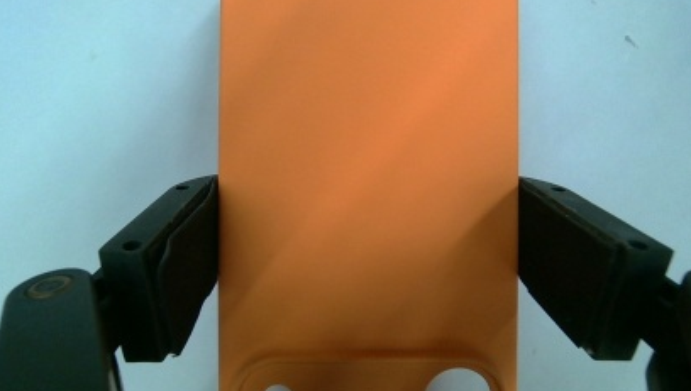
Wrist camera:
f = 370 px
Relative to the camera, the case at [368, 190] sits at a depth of 84 millimeters.
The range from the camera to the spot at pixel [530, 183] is 86 millimeters.
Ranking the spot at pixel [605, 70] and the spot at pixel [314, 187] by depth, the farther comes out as the spot at pixel [605, 70].
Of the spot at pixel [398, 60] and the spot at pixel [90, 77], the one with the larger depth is the spot at pixel [90, 77].
